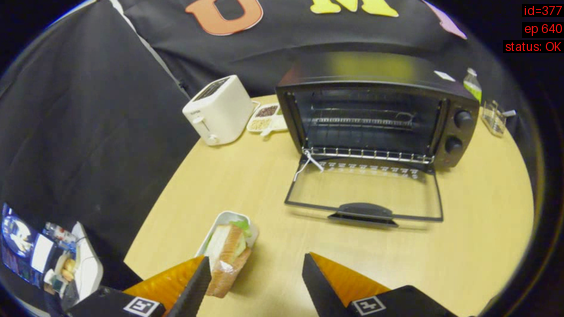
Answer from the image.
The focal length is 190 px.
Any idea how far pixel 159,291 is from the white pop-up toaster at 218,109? 46.0 centimetres
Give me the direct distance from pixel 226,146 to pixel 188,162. 13.7 centimetres
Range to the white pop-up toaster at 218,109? 45.2 centimetres
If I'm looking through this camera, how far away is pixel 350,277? 9.2 centimetres
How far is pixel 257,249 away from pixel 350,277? 23.0 centimetres
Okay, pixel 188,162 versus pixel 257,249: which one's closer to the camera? pixel 257,249
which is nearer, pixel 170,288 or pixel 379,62 pixel 170,288
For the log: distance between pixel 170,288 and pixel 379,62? 46.8 centimetres
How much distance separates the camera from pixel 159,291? 6.3 centimetres
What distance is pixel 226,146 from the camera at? 55.0 centimetres
